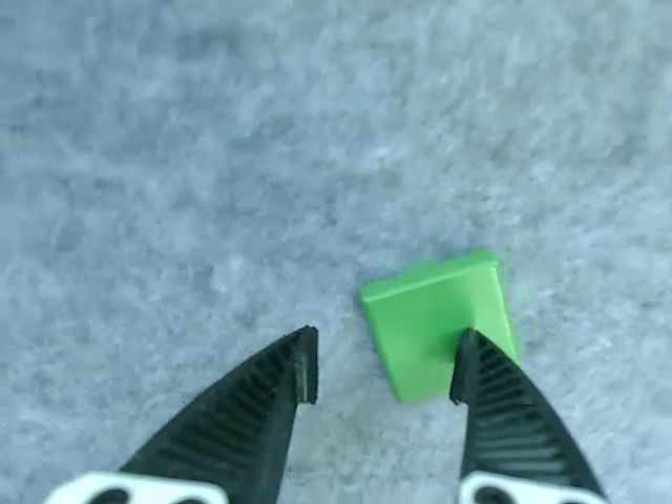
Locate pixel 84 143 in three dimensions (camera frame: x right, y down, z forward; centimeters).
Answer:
(-6.2, -2.6, 11.3)

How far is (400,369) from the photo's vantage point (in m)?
0.13

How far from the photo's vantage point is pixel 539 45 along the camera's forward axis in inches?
4.09

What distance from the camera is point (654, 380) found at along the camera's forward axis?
0.13 m

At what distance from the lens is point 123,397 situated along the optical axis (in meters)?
0.14

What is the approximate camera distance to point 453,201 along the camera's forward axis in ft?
0.38

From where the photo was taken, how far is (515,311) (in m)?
0.13

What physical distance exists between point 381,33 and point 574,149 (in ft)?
0.17

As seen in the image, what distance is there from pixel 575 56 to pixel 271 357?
0.10 metres

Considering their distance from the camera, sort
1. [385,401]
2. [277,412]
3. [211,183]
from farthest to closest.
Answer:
[385,401] > [211,183] > [277,412]

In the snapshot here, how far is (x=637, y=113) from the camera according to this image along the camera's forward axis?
0.11 m

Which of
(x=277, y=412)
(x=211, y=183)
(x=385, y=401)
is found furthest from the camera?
(x=385, y=401)

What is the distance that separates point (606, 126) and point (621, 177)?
1.3 cm

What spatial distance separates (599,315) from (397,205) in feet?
0.20

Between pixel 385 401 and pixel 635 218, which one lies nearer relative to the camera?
pixel 635 218

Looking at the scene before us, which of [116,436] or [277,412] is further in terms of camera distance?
[116,436]

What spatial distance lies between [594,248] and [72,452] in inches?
6.28

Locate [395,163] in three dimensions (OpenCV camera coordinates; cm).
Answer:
(1.1, -2.1, 11.3)

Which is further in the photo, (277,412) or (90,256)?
(90,256)

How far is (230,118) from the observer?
0.11 metres

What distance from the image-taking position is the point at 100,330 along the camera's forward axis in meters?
0.13

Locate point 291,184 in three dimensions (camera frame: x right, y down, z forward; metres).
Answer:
(-0.014, -0.017, 0.115)

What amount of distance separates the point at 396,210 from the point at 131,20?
0.07 m
